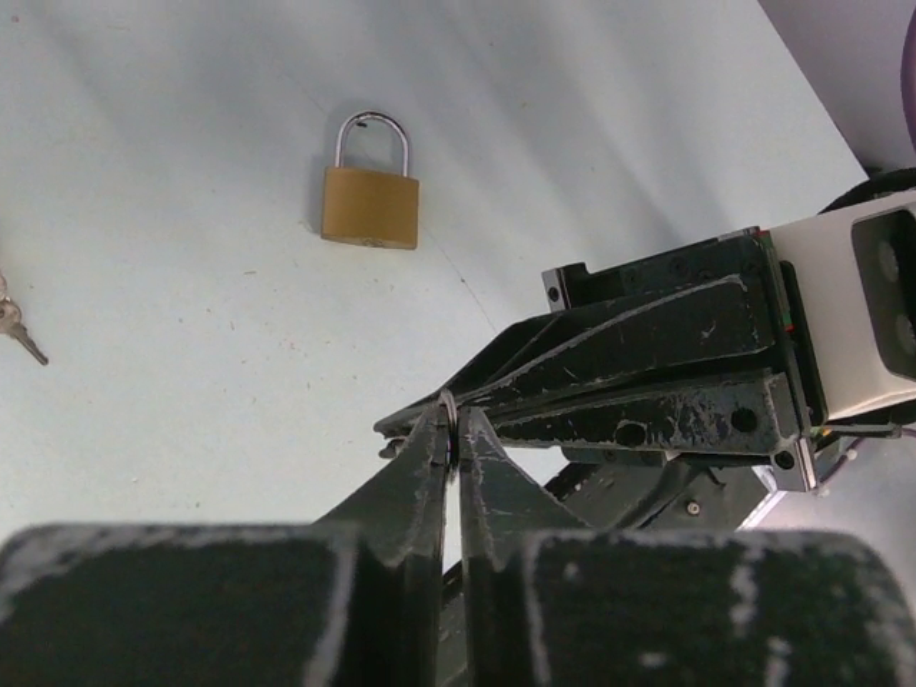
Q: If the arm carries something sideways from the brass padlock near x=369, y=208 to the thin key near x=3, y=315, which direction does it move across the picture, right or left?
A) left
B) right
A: A
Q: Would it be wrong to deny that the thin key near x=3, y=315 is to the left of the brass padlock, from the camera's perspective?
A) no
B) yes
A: B
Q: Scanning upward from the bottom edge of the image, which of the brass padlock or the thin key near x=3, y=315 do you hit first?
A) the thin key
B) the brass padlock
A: A
